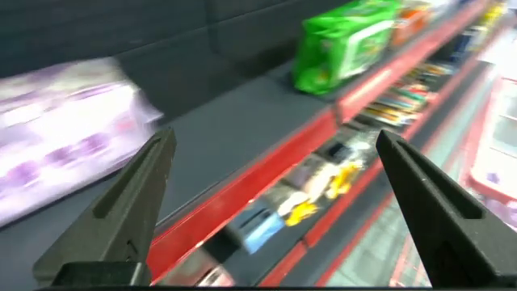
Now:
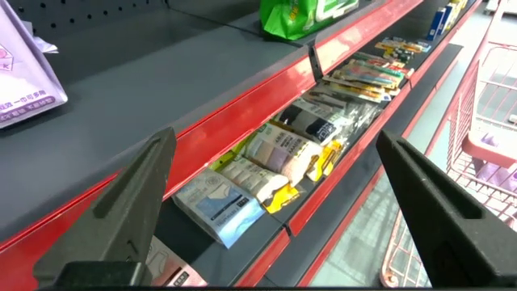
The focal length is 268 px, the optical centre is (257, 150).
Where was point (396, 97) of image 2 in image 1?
[414, 122]
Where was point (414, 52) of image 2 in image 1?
[438, 75]
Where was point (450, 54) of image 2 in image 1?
[480, 72]
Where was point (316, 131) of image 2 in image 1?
[333, 153]
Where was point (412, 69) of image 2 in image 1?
[433, 93]
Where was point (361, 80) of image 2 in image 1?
[381, 102]
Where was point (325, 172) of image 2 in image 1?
[341, 191]
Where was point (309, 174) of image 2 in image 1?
[327, 192]
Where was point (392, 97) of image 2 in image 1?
[409, 120]
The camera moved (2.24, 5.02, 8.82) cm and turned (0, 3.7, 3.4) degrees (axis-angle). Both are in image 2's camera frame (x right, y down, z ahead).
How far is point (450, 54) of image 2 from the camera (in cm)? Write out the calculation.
Match in image 1: (480, 72)
Lens distortion: small
With the camera's turn undone = (480, 72) rotated by (0, -3.7, -3.4) degrees = (448, 64)
Parallax in y = 64 - 54 = 10 px
Pixels from centre = 64 - 150 = -86 px
Depth = (focal length × move down - pixels from centre × move ahead) / parallax = (268 × 5.02 - (-86) × 8.82) / 10 = (1345.36 - (-758.52)) / 10 = 2103.88 / 10 = 210.4 cm
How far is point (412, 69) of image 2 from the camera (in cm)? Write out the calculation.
Match in image 1: (433, 93)
Lens distortion: small
With the camera's turn undone = (433, 93) rotated by (0, -3.7, -3.4) degrees = (406, 86)
Parallax in y = 86 - 69 = 17 px
Pixels from centre = 86 - 150 = -64 px
Depth = (focal length × move down - pixels from centre × move ahead) / parallax = (268 × 5.02 - (-64) × 8.82) / 17 = (1345.36 - (-564.48)) / 17 = 1909.84 / 17 = 112.3 cm
